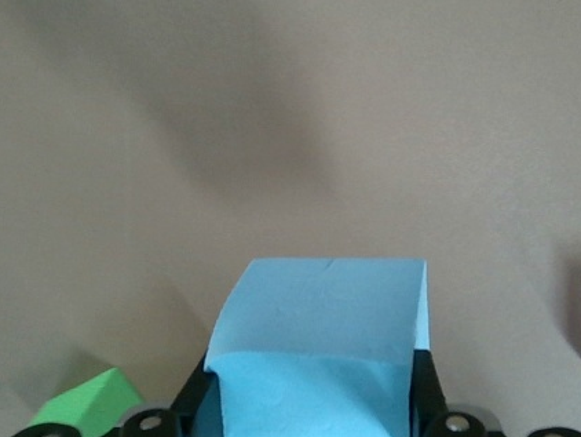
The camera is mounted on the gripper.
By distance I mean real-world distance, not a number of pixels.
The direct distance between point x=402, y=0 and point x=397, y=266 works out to 0.167 meters.
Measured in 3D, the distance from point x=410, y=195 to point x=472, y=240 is 0.048 meters.
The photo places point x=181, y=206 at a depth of 0.328 meters.
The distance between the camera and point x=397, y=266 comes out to 0.168 meters.
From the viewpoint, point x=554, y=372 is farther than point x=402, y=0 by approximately 0.068 meters.
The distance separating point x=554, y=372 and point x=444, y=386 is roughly 0.073 meters.
